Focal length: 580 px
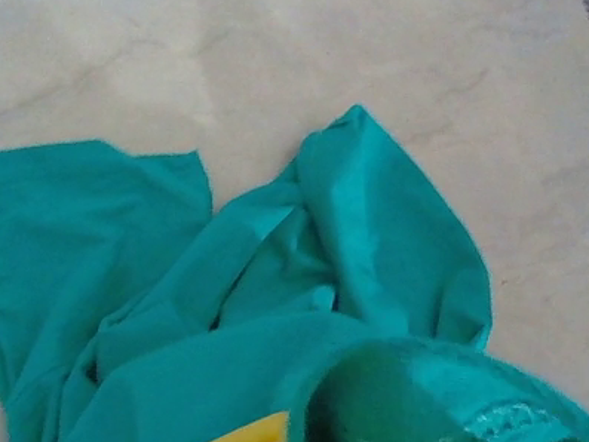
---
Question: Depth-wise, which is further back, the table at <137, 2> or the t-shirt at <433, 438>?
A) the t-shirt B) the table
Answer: B)

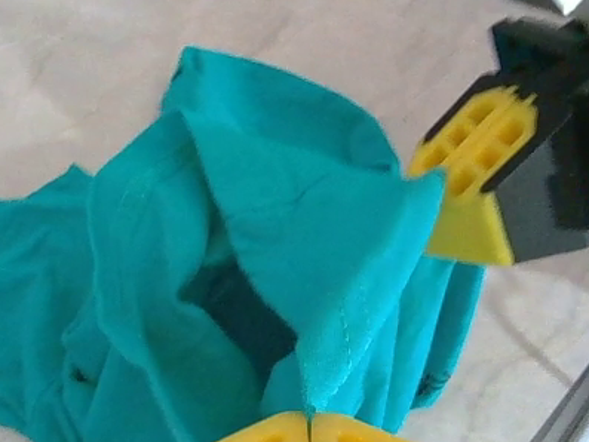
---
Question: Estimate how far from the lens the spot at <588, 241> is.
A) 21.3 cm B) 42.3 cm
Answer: A)

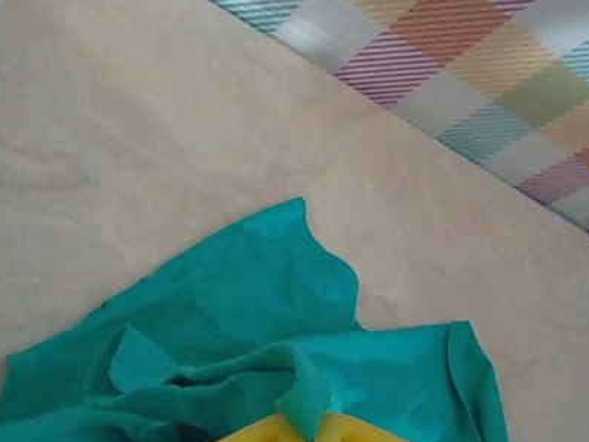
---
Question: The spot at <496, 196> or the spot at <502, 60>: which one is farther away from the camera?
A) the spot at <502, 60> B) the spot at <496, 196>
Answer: B)

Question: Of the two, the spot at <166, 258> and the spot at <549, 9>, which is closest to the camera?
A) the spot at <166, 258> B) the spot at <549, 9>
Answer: A)

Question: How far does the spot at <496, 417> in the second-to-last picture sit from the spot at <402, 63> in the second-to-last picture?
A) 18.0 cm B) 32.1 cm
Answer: B)

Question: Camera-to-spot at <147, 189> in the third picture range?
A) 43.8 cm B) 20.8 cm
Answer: A)

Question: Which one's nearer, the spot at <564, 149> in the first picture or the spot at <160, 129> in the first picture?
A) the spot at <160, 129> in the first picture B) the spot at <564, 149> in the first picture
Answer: A)

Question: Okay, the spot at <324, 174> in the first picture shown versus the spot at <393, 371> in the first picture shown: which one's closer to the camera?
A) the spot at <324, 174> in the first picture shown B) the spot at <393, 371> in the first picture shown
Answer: B)

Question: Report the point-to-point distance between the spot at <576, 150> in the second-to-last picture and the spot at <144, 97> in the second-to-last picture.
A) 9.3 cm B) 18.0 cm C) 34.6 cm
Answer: C)

